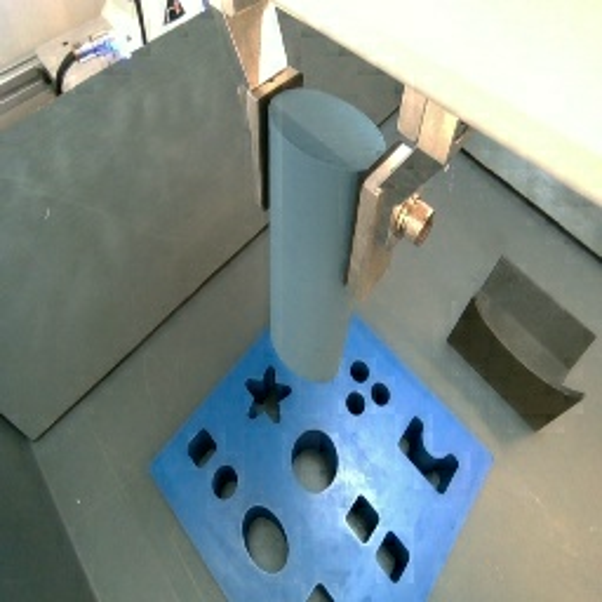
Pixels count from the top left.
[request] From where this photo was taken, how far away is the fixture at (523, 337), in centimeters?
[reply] around 44.0 centimeters
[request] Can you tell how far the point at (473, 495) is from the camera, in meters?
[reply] around 0.329 meters
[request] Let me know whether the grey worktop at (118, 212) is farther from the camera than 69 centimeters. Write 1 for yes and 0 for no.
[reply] 0
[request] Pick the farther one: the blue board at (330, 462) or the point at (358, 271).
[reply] the blue board at (330, 462)
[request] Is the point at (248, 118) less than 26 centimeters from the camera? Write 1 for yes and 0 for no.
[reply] 1
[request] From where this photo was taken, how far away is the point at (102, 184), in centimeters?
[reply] around 39.1 centimeters
